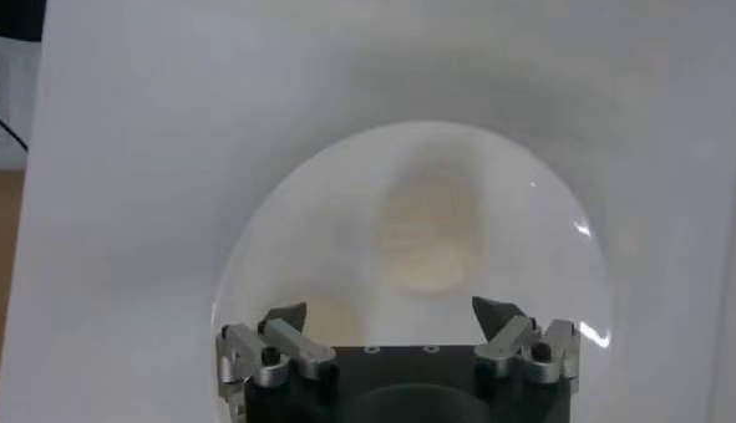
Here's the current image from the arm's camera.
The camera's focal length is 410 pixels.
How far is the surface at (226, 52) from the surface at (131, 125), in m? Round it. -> 0.08
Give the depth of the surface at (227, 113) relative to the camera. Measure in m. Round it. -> 0.29
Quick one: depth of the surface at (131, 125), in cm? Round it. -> 27
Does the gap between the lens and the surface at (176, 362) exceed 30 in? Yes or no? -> No
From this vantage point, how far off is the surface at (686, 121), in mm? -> 371
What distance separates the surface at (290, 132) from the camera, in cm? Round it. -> 30
